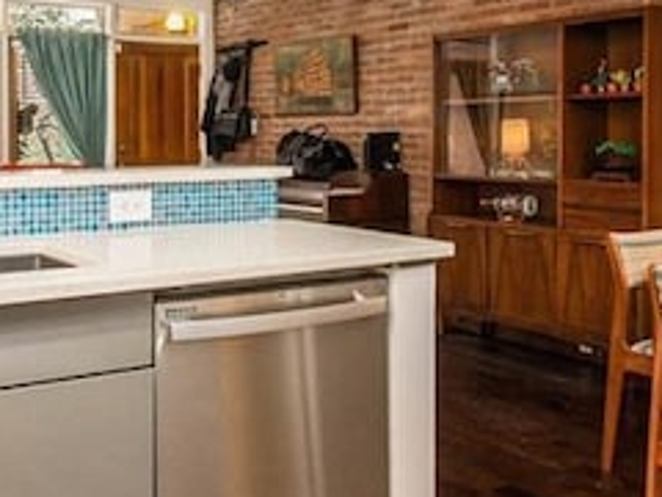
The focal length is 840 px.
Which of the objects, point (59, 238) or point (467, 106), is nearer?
point (59, 238)

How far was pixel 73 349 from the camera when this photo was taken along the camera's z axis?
5.37 ft

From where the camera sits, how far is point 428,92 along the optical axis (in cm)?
541

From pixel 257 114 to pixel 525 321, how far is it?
322 centimetres

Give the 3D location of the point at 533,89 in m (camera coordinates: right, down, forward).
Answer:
(1.08, -0.88, 4.68)

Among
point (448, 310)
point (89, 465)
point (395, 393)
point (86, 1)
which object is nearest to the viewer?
point (89, 465)

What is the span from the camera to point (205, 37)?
7.36 meters

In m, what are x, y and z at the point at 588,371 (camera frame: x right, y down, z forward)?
(1.24, 0.57, 4.50)

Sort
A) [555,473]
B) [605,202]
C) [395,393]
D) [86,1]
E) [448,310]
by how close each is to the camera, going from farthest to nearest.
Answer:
[86,1] > [448,310] > [605,202] > [555,473] > [395,393]

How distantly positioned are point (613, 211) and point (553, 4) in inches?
48.4

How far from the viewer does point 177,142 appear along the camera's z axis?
7360 millimetres

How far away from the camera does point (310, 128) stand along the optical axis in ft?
21.0

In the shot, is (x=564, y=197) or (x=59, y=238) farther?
(x=564, y=197)

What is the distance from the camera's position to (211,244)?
2.11 meters

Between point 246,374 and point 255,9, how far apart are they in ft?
18.2

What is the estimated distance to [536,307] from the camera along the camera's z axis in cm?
453

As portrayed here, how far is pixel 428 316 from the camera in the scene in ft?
7.20

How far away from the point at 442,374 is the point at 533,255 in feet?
2.52

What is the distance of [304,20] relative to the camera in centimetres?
640

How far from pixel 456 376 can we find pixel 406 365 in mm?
2287

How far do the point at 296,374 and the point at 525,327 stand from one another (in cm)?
288

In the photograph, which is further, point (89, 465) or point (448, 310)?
point (448, 310)

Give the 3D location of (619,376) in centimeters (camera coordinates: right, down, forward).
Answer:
(98, 42, 318)
